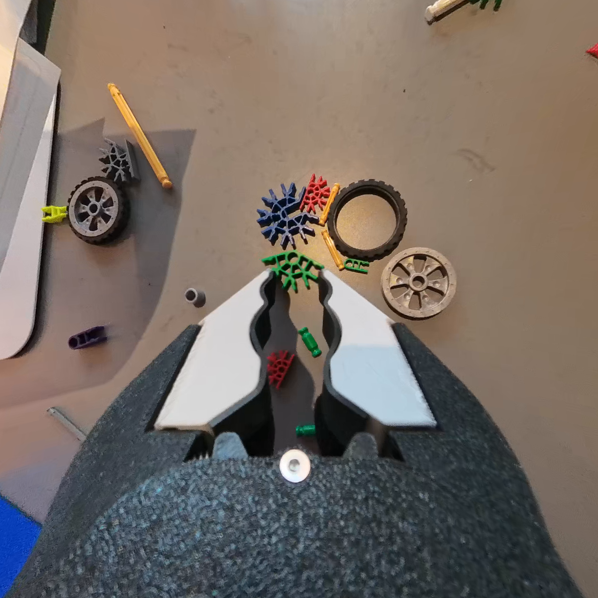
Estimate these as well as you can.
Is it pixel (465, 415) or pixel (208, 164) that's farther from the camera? pixel (208, 164)
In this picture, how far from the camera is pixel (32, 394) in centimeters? 18.4
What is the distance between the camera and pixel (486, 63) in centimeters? 14.7
